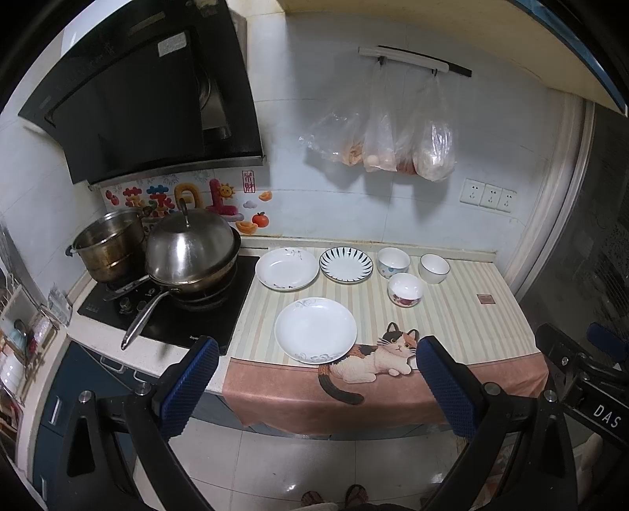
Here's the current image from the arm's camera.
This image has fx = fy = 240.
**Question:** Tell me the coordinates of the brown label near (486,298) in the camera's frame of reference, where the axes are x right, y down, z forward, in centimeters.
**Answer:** (62.5, 12.3, 71.9)

